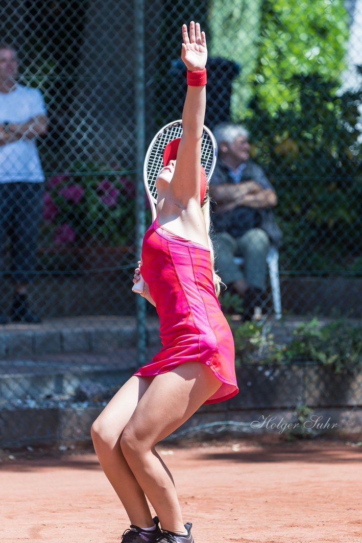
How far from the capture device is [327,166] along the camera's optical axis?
639 inches

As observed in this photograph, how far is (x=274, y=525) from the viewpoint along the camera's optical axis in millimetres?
8703

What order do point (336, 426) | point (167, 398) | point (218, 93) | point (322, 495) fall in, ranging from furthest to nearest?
1. point (218, 93)
2. point (336, 426)
3. point (322, 495)
4. point (167, 398)

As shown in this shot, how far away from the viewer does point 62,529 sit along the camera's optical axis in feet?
28.5

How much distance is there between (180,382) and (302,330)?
671 centimetres

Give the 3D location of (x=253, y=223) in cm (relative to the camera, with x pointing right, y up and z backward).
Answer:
(60, 40, -1511)

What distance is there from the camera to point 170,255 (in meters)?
7.17

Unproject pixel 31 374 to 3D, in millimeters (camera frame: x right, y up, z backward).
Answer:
(-1077, -739, -13109)

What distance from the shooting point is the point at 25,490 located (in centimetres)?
1039

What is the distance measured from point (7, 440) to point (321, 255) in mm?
4967

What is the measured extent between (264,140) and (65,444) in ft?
15.5

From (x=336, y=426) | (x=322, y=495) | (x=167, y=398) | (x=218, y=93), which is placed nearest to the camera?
(x=167, y=398)

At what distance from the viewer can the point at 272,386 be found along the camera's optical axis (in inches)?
525

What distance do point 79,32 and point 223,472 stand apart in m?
8.17

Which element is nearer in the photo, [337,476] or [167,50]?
[337,476]

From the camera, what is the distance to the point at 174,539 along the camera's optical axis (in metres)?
7.33

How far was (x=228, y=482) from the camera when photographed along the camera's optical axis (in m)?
10.8

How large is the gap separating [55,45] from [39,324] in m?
5.19

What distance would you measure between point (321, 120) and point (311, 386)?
131 inches

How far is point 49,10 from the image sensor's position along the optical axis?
1791 cm

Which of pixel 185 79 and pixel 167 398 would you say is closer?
pixel 167 398

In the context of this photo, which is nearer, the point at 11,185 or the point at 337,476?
the point at 337,476

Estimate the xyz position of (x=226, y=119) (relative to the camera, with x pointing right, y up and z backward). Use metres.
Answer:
(0.41, 1.37, -16.40)
